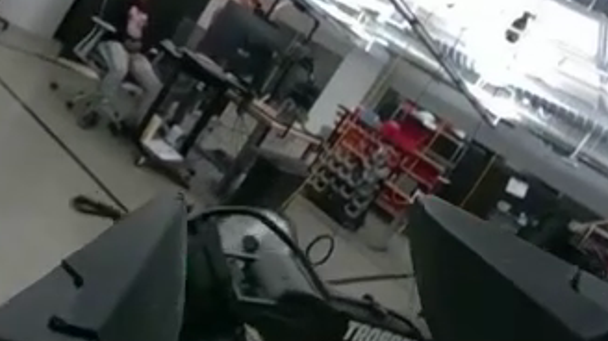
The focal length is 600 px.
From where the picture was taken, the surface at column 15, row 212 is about 242 centimetres away.
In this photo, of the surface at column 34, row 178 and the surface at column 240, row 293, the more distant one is the surface at column 34, row 178.
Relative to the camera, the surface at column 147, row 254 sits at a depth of 8 centimetres.
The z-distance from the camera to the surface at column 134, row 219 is 9 centimetres.
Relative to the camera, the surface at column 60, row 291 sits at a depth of 7 centimetres.
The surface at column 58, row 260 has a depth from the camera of 231 centimetres.
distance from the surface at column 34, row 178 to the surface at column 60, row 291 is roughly 296 centimetres
